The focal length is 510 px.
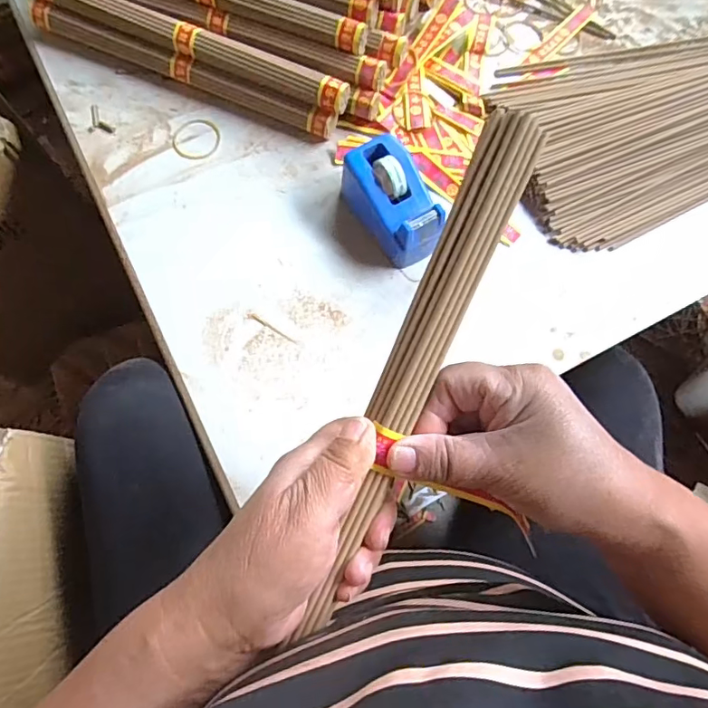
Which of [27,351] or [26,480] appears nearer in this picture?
[26,480]

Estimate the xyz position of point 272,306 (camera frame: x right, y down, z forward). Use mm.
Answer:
(-70, -41, 439)

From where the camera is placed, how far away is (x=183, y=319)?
0.427 metres

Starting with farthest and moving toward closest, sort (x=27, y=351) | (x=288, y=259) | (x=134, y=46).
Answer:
(x=27, y=351), (x=134, y=46), (x=288, y=259)

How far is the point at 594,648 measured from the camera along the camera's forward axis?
19.9 centimetres

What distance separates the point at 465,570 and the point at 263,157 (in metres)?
0.400

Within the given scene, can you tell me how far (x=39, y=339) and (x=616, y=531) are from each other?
918 mm

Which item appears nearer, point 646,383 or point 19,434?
point 19,434

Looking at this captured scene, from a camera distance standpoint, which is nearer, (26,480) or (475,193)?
(475,193)

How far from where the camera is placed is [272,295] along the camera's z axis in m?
0.442

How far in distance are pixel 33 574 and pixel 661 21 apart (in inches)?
31.91

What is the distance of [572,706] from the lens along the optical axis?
17.6cm

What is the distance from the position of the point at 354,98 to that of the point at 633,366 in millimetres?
365

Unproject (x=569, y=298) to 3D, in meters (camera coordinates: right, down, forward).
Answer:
(0.191, -0.049, 0.453)

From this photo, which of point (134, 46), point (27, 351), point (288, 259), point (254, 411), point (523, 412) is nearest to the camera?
point (523, 412)

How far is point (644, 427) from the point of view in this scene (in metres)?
0.456

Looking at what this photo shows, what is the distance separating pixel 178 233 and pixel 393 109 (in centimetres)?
23.6

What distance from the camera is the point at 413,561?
38.1cm

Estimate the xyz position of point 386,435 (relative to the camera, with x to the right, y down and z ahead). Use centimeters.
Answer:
(1.5, 3.7, 23.6)

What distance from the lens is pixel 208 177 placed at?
47.8cm

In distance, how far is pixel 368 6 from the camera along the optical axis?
0.460m

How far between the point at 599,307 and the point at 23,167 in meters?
0.853

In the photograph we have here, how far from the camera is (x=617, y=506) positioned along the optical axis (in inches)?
8.52
